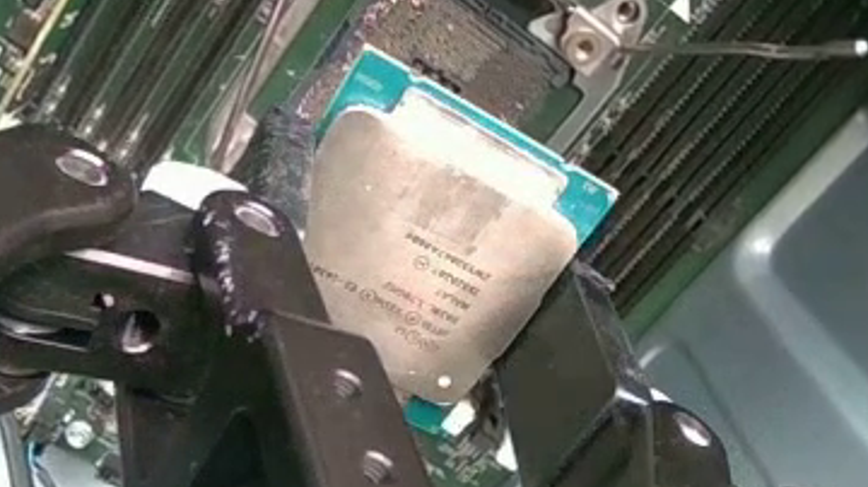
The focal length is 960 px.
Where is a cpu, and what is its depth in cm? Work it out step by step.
Location: (449, 256)
Opposite edges: (312, 181), (532, 317)
Apparent span = √((532 - 312)² + (317 - 181)²) = 259 px
True span ≈ 4.0 cm
Distance = focal length · true span / apparent span = 960 · 4.0 / 259 = 14.8 cm
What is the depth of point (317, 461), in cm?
7.5
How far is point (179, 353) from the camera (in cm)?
10.7
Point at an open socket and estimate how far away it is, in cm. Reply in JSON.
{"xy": [449, 3], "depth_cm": 22.4}
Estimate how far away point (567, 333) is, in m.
0.139
